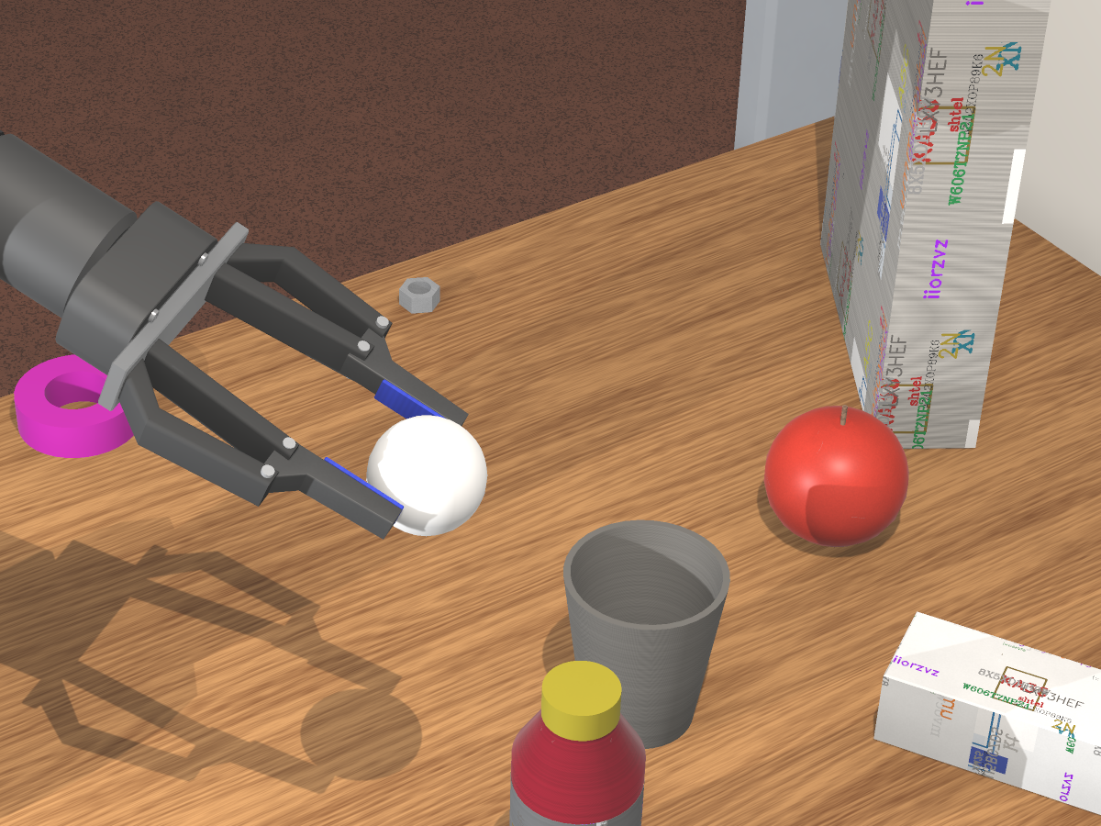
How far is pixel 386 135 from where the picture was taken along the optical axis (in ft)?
9.85

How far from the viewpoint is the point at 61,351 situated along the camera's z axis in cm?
261.6

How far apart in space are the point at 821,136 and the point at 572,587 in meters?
0.54

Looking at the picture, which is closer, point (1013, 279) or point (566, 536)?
point (566, 536)

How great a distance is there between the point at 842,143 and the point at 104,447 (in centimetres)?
42.2

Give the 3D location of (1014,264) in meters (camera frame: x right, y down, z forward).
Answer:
(0.261, -0.083, 1.347)

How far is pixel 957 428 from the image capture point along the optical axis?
1202mm

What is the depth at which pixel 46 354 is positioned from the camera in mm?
2610

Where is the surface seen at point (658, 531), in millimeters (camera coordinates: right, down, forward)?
(47, 51, 1033)

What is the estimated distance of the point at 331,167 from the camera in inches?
115.61

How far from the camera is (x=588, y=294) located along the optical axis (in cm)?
131.2

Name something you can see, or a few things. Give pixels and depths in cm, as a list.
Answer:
- ball (429,474): 82.8 cm
- nut (419,295): 128.9 cm

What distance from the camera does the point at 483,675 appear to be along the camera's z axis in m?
1.07

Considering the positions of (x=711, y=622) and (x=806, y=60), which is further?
(x=806, y=60)

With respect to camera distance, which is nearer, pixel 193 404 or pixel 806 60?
pixel 193 404

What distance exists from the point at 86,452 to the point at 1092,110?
0.57 metres

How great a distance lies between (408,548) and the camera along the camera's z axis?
44.78 inches

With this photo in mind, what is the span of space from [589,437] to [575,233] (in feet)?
0.62
